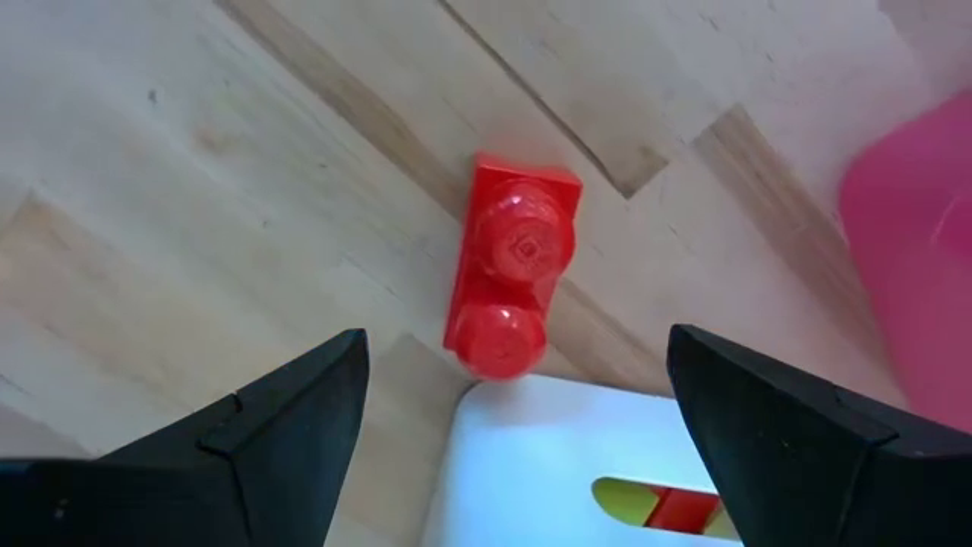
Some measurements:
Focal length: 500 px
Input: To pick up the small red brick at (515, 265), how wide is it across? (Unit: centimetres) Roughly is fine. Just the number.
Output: 3
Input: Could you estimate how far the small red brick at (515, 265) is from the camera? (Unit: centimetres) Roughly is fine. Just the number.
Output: 14
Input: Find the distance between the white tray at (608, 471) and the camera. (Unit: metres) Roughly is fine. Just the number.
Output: 0.14
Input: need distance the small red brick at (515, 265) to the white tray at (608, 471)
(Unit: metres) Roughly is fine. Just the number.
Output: 0.07
